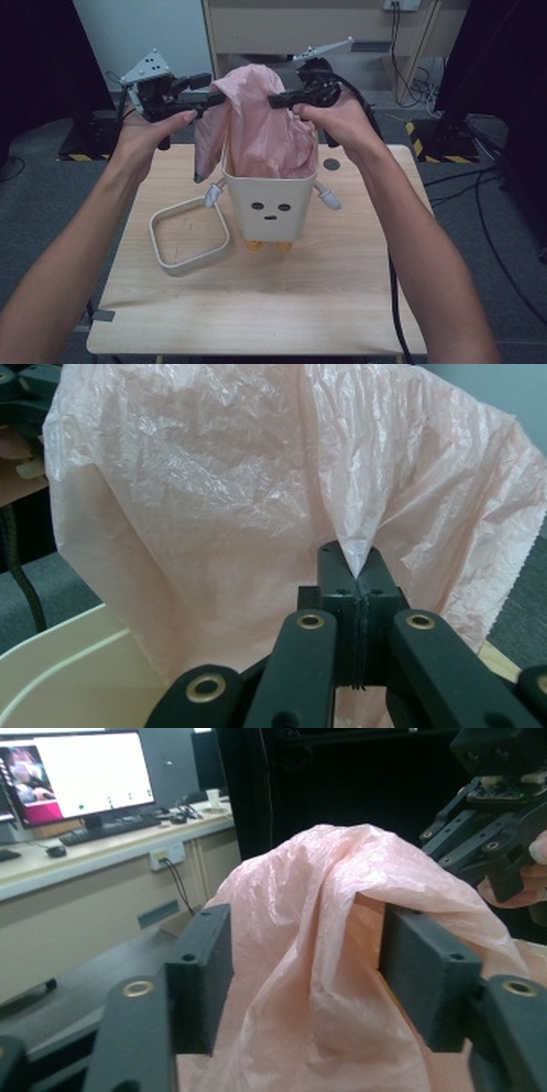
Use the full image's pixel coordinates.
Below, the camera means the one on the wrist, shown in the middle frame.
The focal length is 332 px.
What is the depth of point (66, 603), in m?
1.315
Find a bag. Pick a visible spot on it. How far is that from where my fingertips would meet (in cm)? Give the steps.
Where the fingertips would meet: pixel (341, 566), depth ≈ 11.2 cm
Bag: pixel (224, 517), depth ≈ 11.9 cm
Ahead = object depth − fingertip depth = 11.9 − 11.2 = 0.7 cm
Right of the fingertips ≈ -4.2 cm
Down from the fingertips ≈ -1.7 cm
Total distance = √(ahead² + right² + down²) = √(0.7² + (-4.2)² + (-1.7)²) = 4.6 cm
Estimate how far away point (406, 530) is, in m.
0.116
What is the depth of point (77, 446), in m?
0.103
